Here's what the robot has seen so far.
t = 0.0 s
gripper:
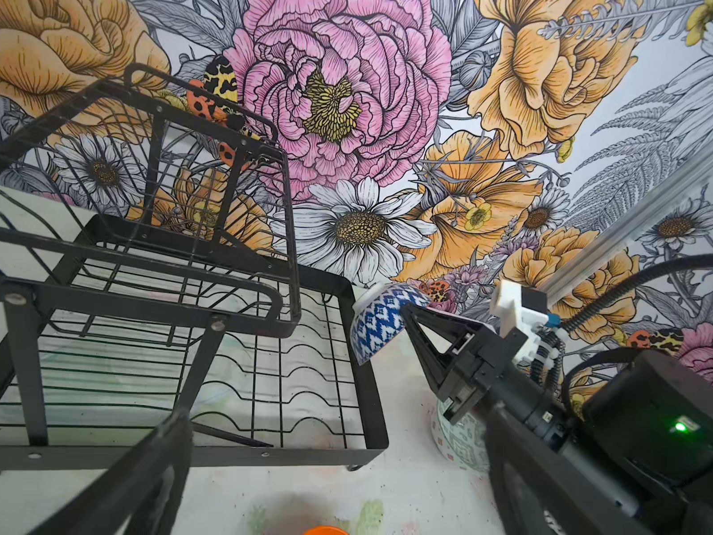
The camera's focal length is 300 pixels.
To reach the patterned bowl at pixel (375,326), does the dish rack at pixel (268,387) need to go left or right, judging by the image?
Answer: right
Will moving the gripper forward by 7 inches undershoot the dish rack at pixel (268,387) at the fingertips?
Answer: yes
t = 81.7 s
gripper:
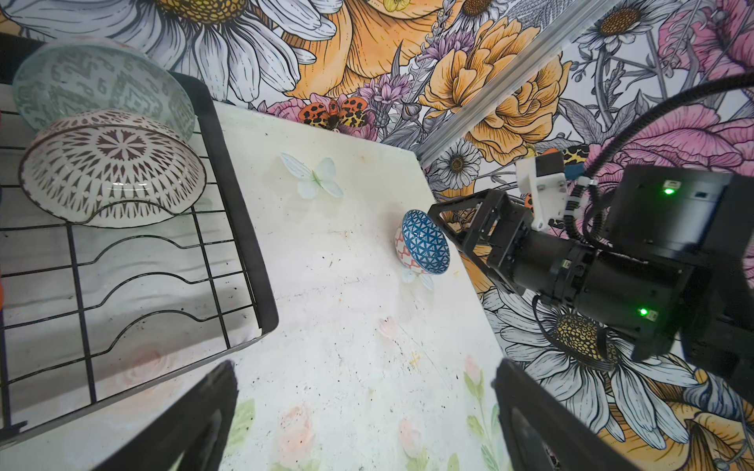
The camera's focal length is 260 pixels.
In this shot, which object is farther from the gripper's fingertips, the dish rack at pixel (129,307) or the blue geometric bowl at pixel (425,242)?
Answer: the blue geometric bowl
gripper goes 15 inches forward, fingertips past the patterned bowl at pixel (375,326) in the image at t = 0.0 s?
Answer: yes
